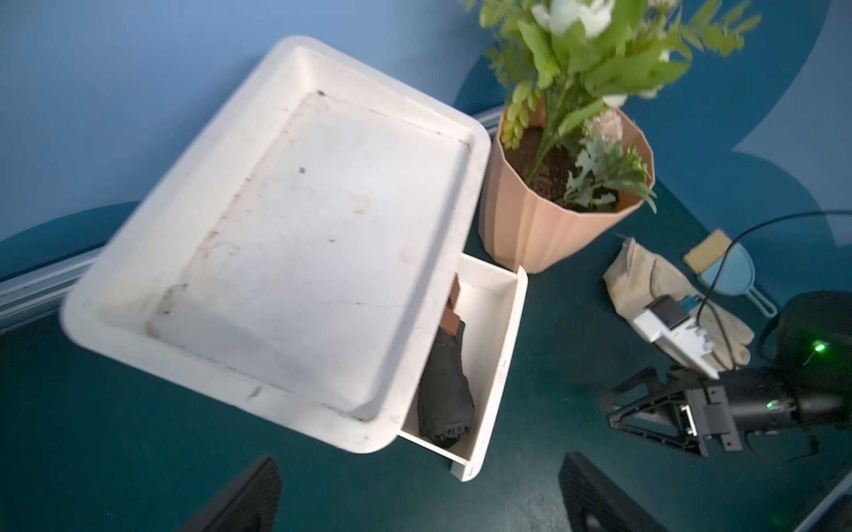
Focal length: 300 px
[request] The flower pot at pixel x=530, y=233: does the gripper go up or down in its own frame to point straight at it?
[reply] down
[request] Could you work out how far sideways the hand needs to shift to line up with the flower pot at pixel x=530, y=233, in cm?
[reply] 14.4 to the right
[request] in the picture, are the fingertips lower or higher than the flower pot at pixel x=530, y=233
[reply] lower
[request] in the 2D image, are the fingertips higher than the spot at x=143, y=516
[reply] yes
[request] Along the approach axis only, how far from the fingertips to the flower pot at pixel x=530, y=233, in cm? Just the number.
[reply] 31.2
